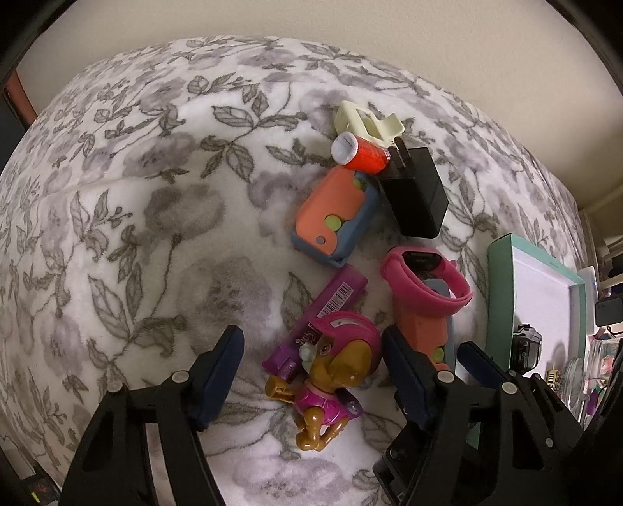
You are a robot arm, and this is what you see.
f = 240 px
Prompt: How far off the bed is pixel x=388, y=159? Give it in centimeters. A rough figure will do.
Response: 3 centimetres

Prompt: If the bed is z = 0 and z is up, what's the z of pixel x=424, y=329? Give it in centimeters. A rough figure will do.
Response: 2 centimetres

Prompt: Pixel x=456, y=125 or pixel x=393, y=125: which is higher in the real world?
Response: pixel x=393, y=125

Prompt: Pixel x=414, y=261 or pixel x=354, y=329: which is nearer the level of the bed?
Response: pixel x=414, y=261

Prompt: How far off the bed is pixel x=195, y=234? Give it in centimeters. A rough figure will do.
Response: 0 centimetres

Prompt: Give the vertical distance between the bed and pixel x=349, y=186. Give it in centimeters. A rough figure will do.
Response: 2 centimetres

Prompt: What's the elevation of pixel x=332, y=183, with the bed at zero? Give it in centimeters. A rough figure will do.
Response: 2 centimetres

